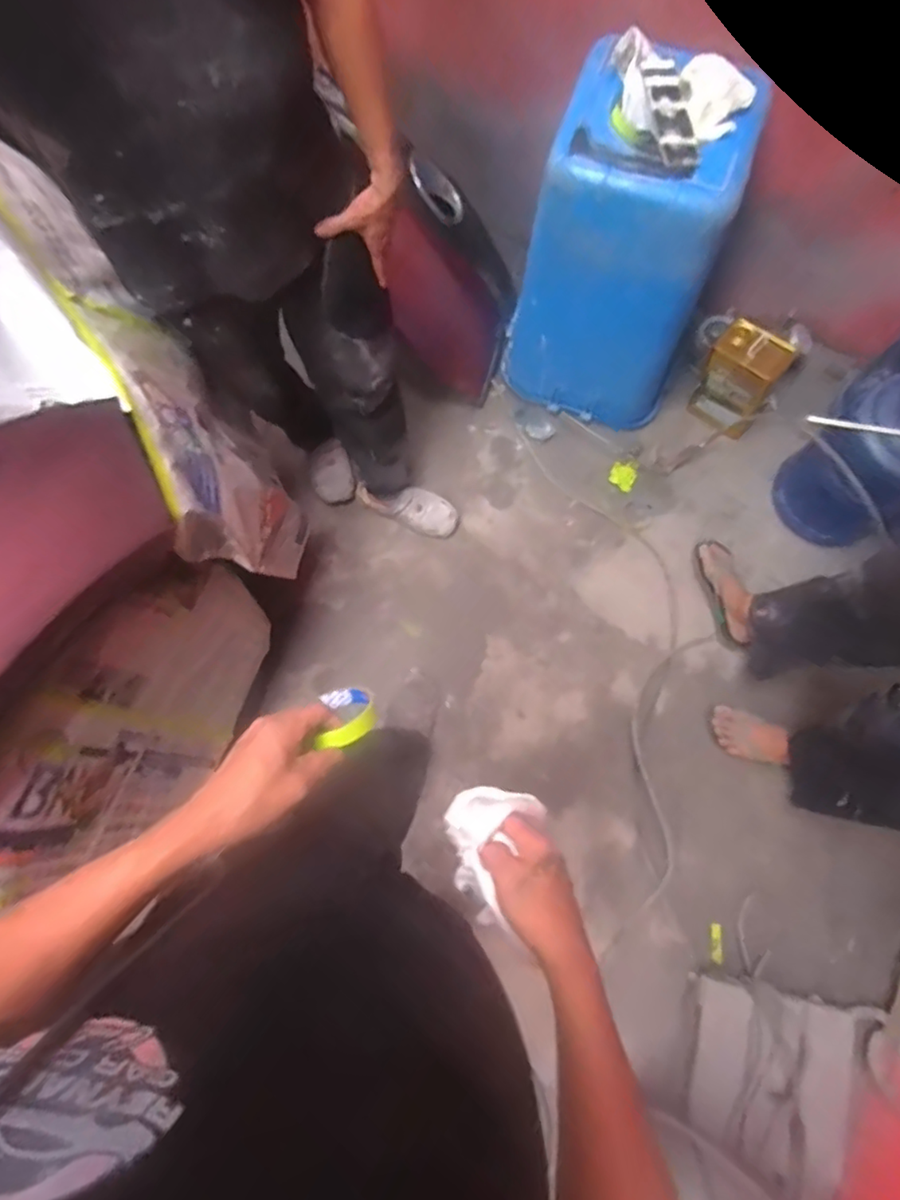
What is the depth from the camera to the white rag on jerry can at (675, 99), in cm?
105.9
